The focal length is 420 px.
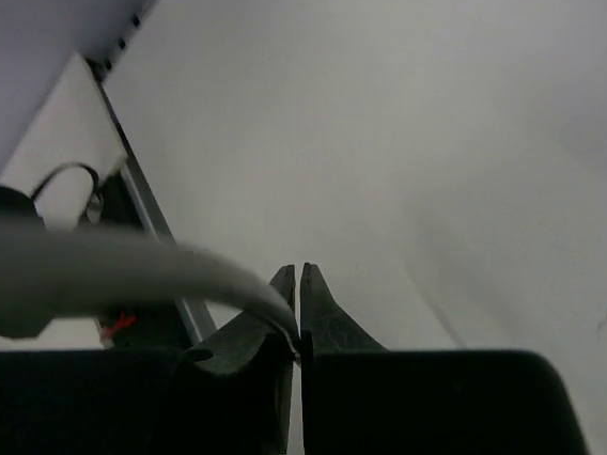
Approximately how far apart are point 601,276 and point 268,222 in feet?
0.589

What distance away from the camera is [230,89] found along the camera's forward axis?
1.023ft

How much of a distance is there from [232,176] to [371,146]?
108 mm

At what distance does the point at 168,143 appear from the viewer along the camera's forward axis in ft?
1.142

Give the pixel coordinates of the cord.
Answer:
[131,265]

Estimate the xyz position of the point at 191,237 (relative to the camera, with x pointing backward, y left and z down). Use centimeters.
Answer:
(-31.6, 8.3, 0.7)

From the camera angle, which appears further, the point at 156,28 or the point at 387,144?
the point at 156,28

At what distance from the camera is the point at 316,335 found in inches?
3.31

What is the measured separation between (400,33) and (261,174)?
0.398ft

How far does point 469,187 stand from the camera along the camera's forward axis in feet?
0.658

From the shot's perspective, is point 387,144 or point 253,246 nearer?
point 387,144

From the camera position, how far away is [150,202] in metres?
0.353

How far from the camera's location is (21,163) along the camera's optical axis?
1.692 feet

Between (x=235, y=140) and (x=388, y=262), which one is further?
(x=235, y=140)

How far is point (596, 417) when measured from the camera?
16.1 cm

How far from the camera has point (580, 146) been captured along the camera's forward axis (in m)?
0.175

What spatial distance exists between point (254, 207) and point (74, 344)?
246 mm

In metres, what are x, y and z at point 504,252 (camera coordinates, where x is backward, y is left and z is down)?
(-0.188, -0.091, 0.011)
